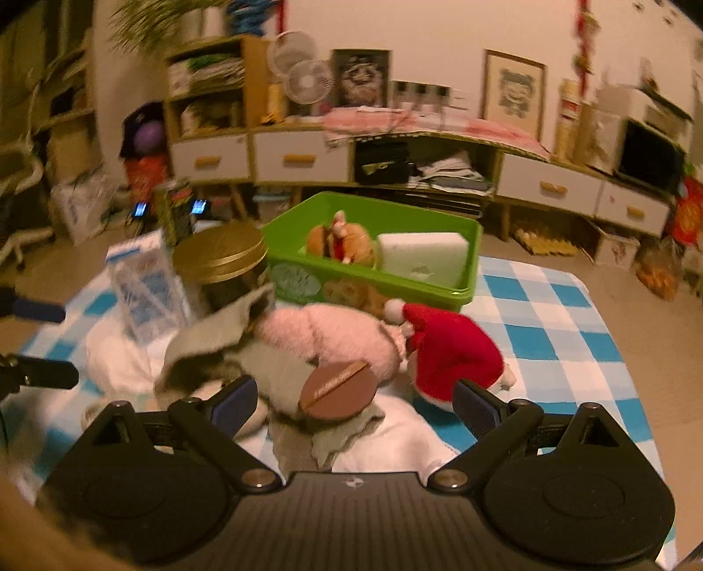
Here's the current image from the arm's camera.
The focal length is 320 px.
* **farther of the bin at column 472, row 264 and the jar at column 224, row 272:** the bin
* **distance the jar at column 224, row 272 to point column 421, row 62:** 130.6 cm
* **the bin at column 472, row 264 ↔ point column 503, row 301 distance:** 9.7 cm
